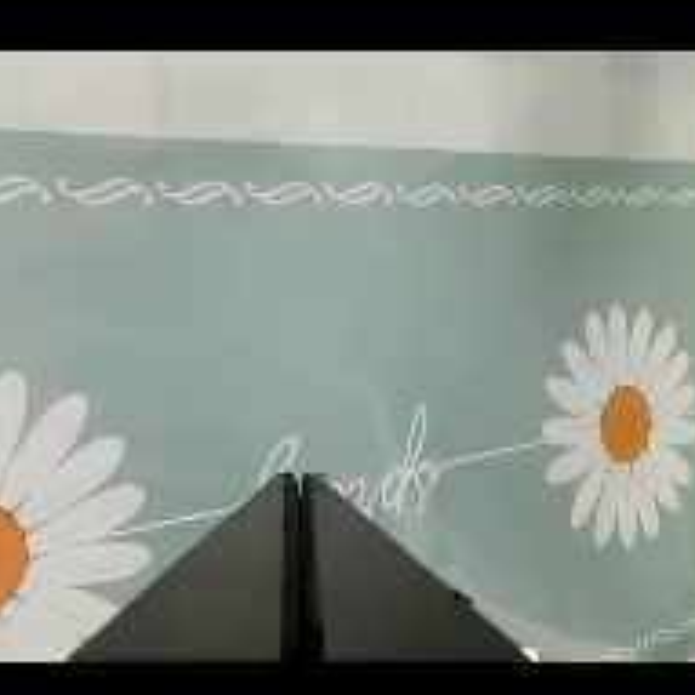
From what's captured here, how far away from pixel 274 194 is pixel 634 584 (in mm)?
270

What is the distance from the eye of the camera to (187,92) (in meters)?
0.302

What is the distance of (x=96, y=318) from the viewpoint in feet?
0.926

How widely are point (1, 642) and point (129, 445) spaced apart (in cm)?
7.2

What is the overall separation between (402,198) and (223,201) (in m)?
0.082

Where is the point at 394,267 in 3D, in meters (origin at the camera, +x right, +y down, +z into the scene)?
(0.019, -0.032, 0.355)

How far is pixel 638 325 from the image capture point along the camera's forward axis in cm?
44.3

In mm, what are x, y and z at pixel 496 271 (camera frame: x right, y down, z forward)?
(65, -33, 388)

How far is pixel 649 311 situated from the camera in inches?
17.63

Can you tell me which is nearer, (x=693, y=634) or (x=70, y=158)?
(x=70, y=158)

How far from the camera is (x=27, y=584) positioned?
0.266 m

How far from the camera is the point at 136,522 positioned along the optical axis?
0.946 ft

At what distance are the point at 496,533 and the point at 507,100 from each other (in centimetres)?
19.1

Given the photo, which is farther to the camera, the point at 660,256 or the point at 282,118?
the point at 660,256

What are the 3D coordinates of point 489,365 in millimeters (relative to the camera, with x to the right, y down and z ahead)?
(62, 8, 385)

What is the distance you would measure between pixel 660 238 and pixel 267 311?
23.4 cm

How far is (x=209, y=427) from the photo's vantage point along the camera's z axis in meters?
0.305

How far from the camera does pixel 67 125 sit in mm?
278

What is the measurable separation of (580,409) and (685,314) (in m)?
0.094

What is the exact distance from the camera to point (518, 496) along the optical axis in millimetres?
394
